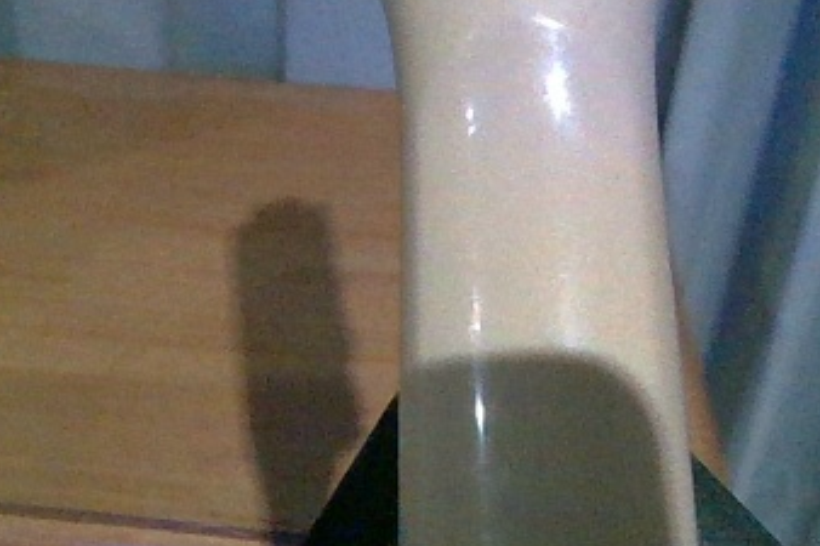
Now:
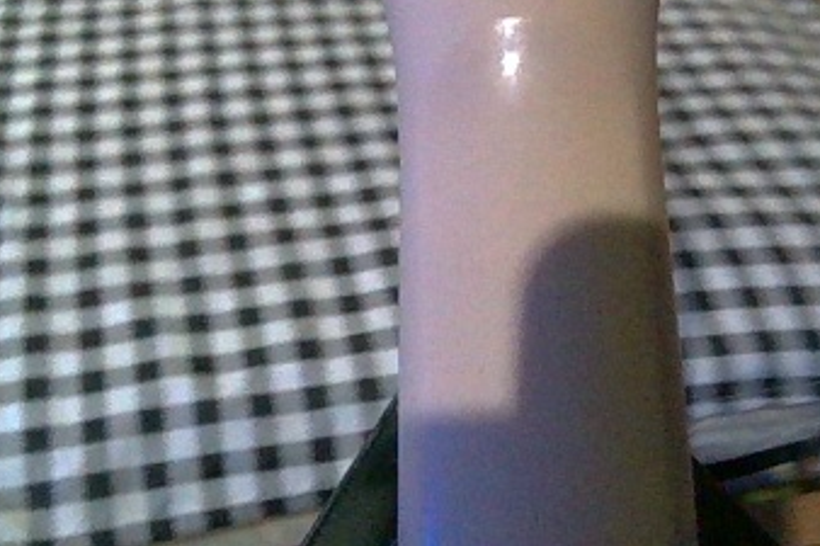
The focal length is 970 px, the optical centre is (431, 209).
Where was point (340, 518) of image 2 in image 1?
on the gripper
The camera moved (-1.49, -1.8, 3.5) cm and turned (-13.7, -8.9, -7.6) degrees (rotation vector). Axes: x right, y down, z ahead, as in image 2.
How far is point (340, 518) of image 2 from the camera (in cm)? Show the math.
In image 1: it moves with the camera, so can't triangulate
Estimated depth ~ 7.8 cm
